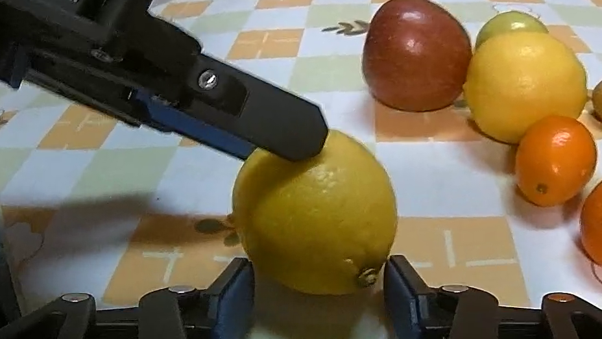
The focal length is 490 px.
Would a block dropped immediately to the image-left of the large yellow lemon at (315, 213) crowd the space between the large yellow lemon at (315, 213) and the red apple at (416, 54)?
no
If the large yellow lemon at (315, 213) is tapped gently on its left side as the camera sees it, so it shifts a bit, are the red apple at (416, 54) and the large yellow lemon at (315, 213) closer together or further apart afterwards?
closer together
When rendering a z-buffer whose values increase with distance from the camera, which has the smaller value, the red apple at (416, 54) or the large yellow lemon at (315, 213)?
the large yellow lemon
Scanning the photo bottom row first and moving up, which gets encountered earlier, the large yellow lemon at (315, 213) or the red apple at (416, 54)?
the large yellow lemon
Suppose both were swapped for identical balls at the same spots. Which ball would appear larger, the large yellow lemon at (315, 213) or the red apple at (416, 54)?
the large yellow lemon
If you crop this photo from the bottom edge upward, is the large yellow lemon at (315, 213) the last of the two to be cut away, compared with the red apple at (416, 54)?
no
